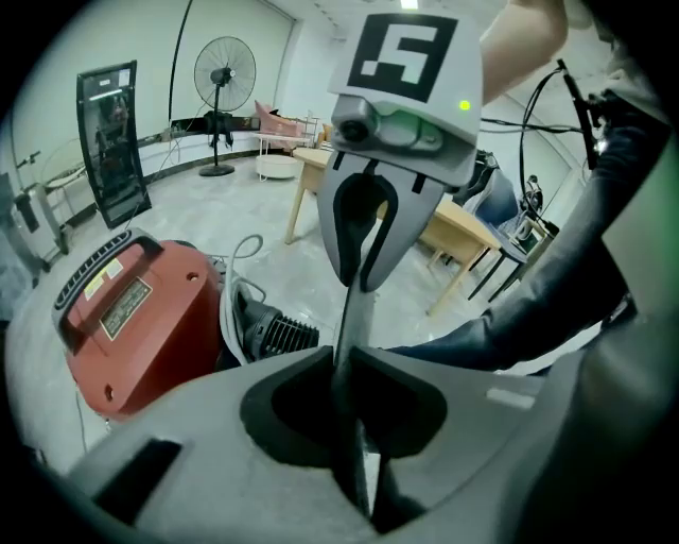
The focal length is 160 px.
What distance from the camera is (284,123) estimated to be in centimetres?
172.3

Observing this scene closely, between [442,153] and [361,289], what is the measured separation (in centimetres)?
11.8

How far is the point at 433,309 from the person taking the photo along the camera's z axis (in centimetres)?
73.7

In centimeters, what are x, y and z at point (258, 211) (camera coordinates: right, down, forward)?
(-56.4, -38.3, 101.3)

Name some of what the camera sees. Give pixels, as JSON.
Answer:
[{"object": "pedestal fan", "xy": [222, 73]}]

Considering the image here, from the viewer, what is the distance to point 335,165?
123 mm

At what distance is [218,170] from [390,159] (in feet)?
7.032

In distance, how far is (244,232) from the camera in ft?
2.739

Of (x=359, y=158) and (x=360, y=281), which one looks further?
(x=360, y=281)

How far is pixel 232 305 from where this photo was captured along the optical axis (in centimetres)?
13.7

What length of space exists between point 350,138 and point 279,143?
8.827ft

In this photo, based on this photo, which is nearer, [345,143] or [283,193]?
[345,143]

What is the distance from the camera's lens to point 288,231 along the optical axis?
81.6 cm

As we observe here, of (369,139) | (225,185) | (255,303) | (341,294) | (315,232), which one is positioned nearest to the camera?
(369,139)

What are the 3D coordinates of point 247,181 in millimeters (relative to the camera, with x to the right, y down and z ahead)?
(-921, -862, 1367)

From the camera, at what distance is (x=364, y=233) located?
0.171 m

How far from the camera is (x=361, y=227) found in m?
0.165
